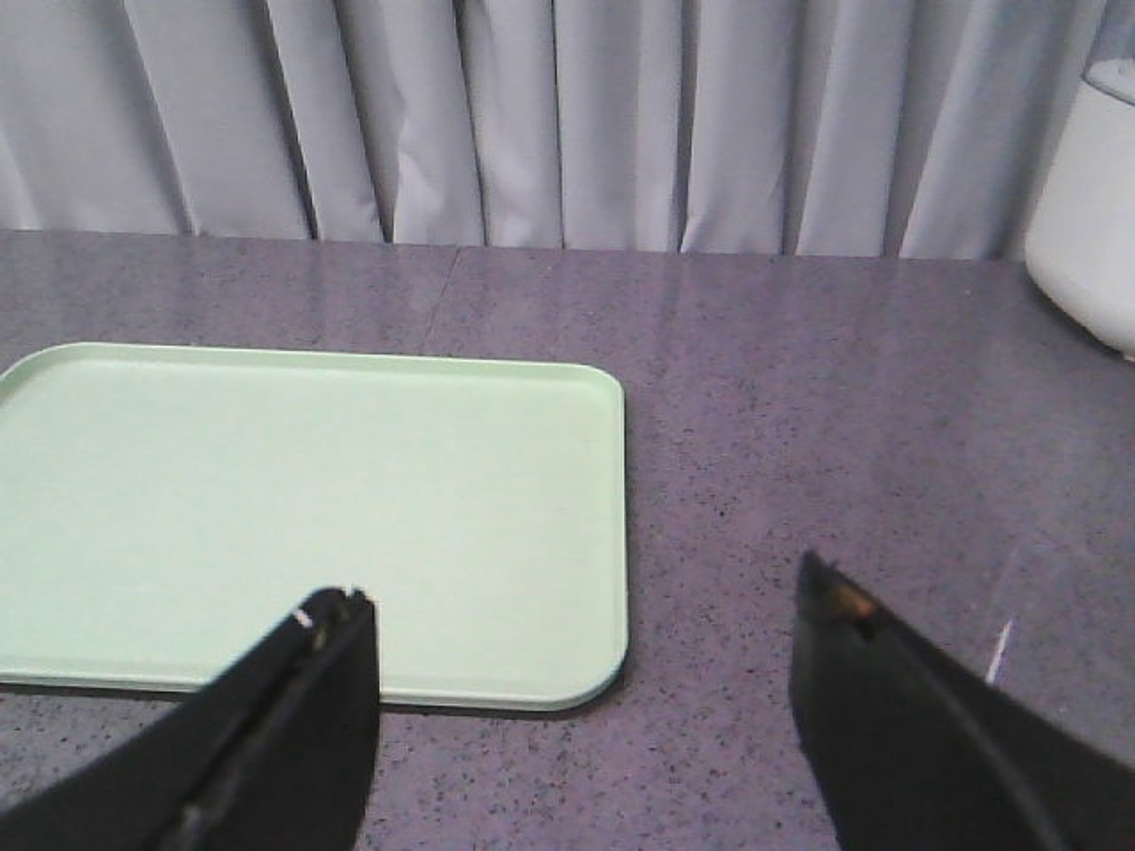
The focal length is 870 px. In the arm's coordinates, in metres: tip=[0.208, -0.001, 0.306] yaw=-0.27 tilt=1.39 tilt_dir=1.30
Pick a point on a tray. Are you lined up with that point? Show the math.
Tray: at (302, 515)
Spot straight below the gripper: below the picture
Offset right in the picture ≈ -0.137 m
Offset up in the picture ≈ 0.264 m
Picture right, in the arm's axes = (cos(yaw), sin(yaw)) = (cos(-0.27), sin(-0.27)) = (0.964, -0.267)
Picture up, in the arm's axes = (-sin(yaw), cos(yaw)) = (0.267, 0.964)
Move = offset right · picture right + offset up · picture up = -0.137 · (0.964, -0.267) + 0.264 · (0.267, 0.964) = (-0.062, 0.291) m
New position = tip + move = (0.208, -0.001) + (-0.062, 0.291) = (0.146, 0.290) m
Distance to move = √((-0.062)² + 0.291²) = 0.298 m
Lined up (within 0.02 m)? 0.298 ≥ 0.02, so no
